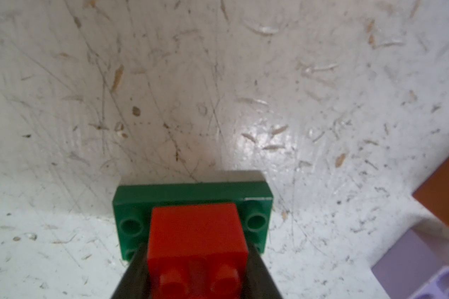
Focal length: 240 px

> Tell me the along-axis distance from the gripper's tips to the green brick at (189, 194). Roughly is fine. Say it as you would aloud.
Nine millimetres.
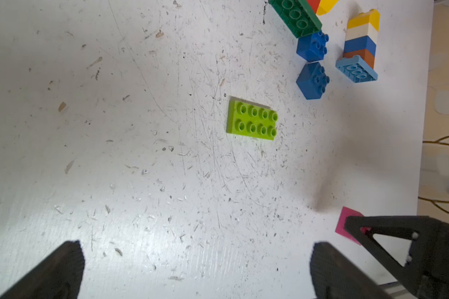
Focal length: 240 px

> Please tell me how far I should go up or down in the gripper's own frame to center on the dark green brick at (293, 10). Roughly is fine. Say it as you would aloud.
Up by seventy-two millimetres.
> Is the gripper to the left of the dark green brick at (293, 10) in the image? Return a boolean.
True
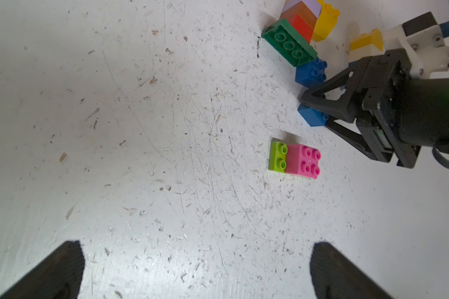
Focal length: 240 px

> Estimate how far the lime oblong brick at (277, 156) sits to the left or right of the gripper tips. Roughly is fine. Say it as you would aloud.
Right by ninety-three millimetres.
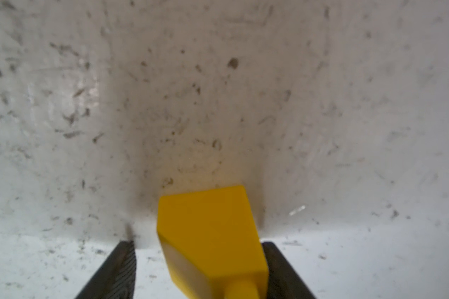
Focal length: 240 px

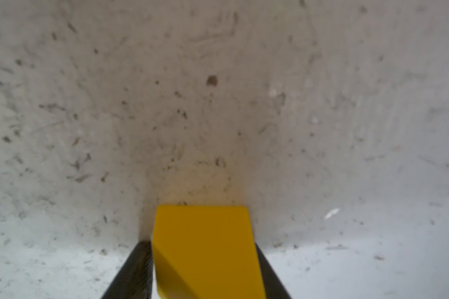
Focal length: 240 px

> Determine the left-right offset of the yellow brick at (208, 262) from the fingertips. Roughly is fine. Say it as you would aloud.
Right by three millimetres.
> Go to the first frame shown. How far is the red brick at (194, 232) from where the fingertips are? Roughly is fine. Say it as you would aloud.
Twenty-four millimetres.
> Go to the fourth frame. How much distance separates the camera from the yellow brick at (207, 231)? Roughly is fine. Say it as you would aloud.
Seventy-three millimetres.
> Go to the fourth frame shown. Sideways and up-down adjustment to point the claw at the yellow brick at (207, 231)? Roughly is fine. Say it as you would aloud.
Right by three millimetres, then up by twenty-six millimetres.
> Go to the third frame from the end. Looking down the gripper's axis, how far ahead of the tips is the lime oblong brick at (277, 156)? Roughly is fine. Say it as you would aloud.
One hundred sixty-four millimetres.
